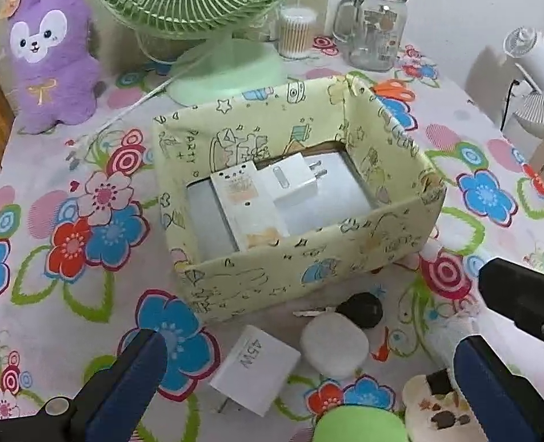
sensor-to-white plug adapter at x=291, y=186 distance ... 31.6cm.
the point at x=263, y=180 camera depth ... 32.4cm.
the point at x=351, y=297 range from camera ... 28.4cm.
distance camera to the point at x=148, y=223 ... 33.1cm.
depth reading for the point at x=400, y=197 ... 28.4cm.
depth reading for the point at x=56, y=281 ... 29.4cm.
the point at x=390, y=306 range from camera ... 28.3cm.
